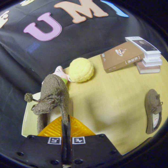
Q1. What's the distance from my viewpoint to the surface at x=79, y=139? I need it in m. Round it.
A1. It's 0.06 m away.

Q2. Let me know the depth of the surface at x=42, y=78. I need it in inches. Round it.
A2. Estimated at 33 in.

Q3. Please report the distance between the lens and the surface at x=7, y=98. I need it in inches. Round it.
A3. The depth is 17 in.

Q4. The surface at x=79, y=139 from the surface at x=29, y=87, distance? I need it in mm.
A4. Close to 860 mm.

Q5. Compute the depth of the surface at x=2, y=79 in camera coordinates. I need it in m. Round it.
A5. Maybe 0.40 m.

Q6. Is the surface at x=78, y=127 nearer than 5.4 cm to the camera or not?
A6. nope

